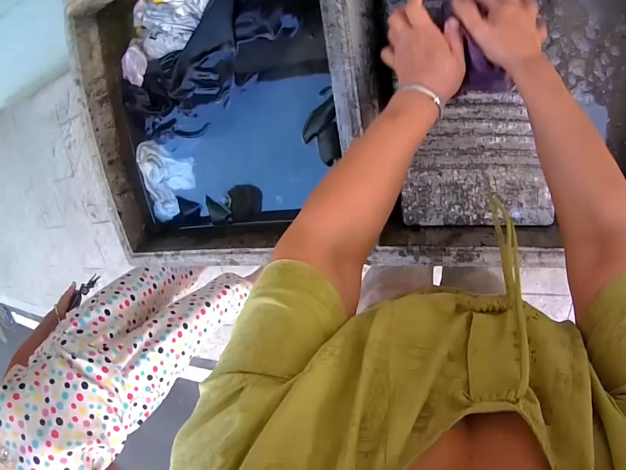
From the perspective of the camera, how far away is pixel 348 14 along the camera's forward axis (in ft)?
1.234

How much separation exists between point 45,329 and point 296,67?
983mm

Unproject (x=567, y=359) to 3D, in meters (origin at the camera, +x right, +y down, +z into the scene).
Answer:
(0.170, 0.081, 0.192)

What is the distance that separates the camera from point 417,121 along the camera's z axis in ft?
1.133

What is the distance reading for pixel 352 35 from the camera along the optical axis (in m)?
0.389

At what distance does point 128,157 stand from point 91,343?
48.6 cm

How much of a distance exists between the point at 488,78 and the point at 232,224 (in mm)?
484

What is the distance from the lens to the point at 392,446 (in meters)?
0.172

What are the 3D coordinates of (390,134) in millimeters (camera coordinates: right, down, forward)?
(71, -96, 333)

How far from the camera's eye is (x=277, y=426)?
173 mm

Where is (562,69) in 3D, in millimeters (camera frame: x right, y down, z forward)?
(377, -278, 437)

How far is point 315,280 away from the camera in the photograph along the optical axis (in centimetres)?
27.2

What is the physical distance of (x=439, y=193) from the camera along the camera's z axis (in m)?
0.481

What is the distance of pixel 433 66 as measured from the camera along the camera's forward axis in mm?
343

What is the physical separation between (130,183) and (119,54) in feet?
0.858

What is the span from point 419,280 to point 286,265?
0.480 metres

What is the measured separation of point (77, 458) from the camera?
595mm
